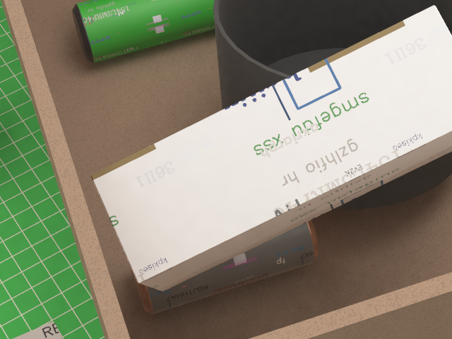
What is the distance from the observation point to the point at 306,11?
0.905 m

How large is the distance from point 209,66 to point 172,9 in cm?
5.9

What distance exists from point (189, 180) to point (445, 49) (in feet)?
0.557

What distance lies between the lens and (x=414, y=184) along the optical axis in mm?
793

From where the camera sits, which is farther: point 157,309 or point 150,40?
point 150,40

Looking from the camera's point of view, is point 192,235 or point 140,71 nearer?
point 192,235

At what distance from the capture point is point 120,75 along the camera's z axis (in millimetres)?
957

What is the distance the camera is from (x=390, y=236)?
0.843 metres

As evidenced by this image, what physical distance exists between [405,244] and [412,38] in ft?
0.773

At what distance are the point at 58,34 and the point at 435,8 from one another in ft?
1.448

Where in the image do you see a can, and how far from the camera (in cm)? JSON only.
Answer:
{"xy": [137, 24], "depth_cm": 93.5}

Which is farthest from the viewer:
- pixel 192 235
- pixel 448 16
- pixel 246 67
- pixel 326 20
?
pixel 326 20

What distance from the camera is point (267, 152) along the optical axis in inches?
25.50

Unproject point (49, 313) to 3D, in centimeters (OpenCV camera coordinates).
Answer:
(-13.3, 10.8, 82.0)

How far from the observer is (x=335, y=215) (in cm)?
85.7

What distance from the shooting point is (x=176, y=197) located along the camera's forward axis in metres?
0.651

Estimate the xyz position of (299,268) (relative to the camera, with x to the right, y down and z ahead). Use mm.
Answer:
(56, 75, 829)

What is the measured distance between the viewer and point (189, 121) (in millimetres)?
922
